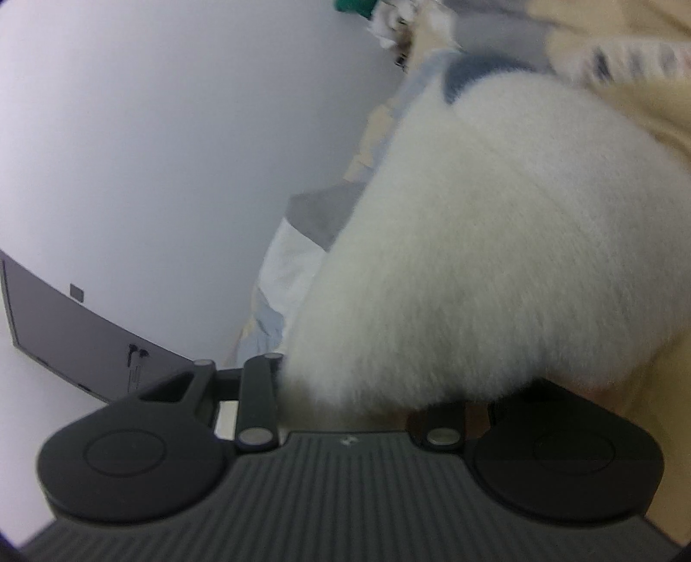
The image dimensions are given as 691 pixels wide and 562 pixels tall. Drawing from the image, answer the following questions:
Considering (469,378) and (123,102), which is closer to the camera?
(469,378)

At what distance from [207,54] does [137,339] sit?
135.4cm

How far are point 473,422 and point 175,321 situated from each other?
1.514 m

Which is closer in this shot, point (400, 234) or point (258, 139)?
point (400, 234)

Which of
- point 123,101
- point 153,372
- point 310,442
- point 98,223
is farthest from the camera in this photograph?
point 153,372

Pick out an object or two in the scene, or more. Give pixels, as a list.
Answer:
- dark flat panel (73,332)

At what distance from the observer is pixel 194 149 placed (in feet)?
2.951

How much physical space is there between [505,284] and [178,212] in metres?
1.176

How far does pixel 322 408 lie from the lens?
3.13 inches

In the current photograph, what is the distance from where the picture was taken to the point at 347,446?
5.4 cm

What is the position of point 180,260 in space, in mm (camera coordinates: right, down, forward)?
(-669, -39, 1128)

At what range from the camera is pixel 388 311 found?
0.070 m

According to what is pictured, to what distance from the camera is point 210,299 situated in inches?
49.35

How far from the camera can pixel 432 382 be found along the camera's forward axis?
67 millimetres

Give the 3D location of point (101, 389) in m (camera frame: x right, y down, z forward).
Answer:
(-1.681, 0.798, 1.556)

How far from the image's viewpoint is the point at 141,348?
139.1cm

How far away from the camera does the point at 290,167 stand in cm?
98.2

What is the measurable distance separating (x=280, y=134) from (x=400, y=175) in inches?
37.33
